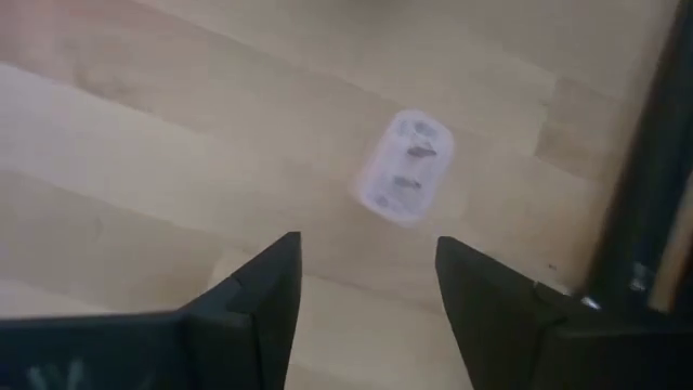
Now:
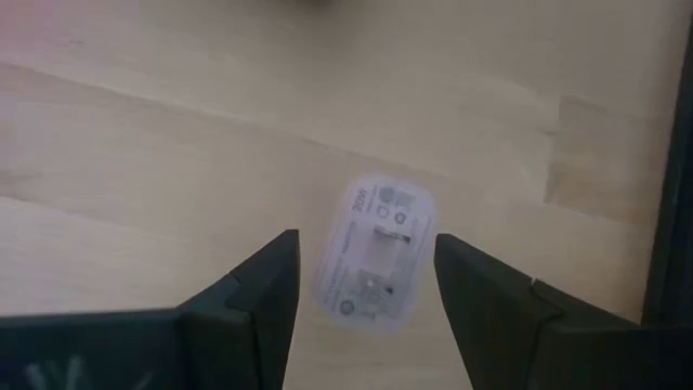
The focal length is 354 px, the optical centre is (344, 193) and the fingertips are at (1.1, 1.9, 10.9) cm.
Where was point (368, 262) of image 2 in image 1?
[399, 171]
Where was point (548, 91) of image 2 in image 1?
[547, 68]
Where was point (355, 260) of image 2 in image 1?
[390, 169]
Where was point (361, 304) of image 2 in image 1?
[392, 201]
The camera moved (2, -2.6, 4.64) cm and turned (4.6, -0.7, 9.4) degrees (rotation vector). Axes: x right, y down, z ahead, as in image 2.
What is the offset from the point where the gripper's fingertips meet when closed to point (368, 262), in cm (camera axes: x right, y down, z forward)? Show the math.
Same point in image 1: (399, 171)
Lens distortion: small
With the camera's turn undone = (399, 171) rotated by (-4.6, 0.7, -9.4) degrees = (401, 190)
Shift in y = 190 - 262 = -72 px
Pixels from centre = 190 - 193 = -3 px
Depth = (focal length · move down - pixels from centre · move ahead) / shift = (354 · (-2.6) - (-3) · 4.64) / (-72) = (-920.4 - (-13.92)) / (-72) = -906.48 / (-72) = 12.6 cm
Right of the camera = (x - centre x) · depth / focal length = (368 - 344) · 12.6 / 354 = 0.9 cm
Down from the camera = (y - centre y) · depth / focal length = (262 - 193) · 12.6 / 354 = 2.5 cm
From the fingertips = (right, down, depth) - fingertips = (0.9, 2.5, 12.6) - (1.1, 1.9, 10.9) = (-0.2, 0.6, 1.7) cm
Would closing now pinch that exact spot? maybe
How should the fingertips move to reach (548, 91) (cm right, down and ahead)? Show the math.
Same point in image 1: (547, 68)
Lens distortion: small
With the camera's turn undone = (547, 68) rotated by (-4.6, 0.7, -9.4) degrees = (527, 68)
Shift in y = 68 - 91 = -23 px
Pixels from centre = 68 - 193 = -125 px
Depth = (focal length · move down - pixels from centre · move ahead) / shift = (354 · (-2.6) - (-125) · 4.64) / (-23) = (-920.4 - (-580)) / (-23) = -340.4 / (-23) = 14.8 cm
Right of the camera = (x - centre x) · depth / focal length = (548 - 344) · 14.8 / 354 = 8.5 cm
Down from the camera = (y - centre y) · depth / focal length = (91 - 193) · 14.8 / 354 = -4.3 cm
From the fingertips = (right, down, depth) - fingertips = (8.5, -4.3, 14.8) - (1.1, 1.9, 10.9) = (7.4, -6.2, 3.9) cm
Would closing now pinch that exact spot? no
